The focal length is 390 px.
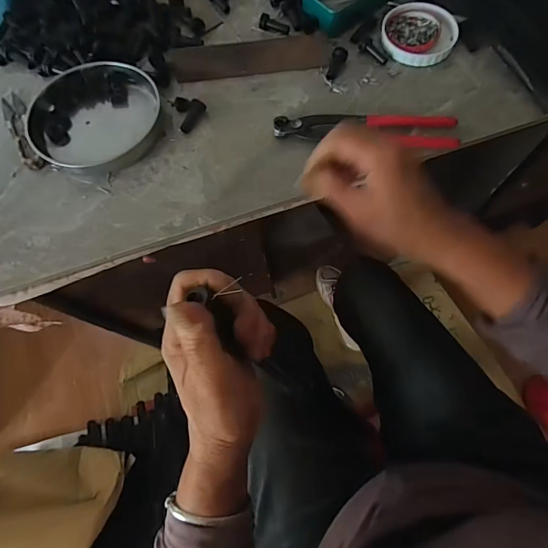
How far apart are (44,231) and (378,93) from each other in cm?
39.6

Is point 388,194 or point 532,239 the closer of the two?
point 388,194

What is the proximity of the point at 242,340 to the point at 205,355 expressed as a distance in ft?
0.142

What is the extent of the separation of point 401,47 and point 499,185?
1.564 ft

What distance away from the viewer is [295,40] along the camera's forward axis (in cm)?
45.3

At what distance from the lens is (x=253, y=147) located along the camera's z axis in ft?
1.390

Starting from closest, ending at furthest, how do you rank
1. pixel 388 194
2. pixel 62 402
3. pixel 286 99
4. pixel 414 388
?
pixel 388 194
pixel 286 99
pixel 414 388
pixel 62 402

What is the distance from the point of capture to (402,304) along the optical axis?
0.533m

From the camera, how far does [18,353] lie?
1201 mm

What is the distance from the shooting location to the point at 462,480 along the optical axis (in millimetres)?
411

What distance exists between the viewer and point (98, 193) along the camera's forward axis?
1.369 ft

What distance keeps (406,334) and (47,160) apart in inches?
18.63

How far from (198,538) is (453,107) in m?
0.472

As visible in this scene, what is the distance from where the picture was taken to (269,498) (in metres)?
0.467

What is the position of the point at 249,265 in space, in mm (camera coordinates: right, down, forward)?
(-44, -18, 732)

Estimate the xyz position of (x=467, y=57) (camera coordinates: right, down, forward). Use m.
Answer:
(0.238, -0.266, 0.447)

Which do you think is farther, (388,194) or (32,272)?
(32,272)

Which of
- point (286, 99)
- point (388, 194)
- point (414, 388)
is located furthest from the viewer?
point (414, 388)

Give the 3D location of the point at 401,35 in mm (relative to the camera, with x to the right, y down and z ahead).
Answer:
(160, -299, 457)

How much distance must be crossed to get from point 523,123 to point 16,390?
136.1 centimetres

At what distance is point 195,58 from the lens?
463mm

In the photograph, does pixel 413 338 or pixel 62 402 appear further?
pixel 62 402

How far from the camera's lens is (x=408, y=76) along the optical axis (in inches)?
17.30
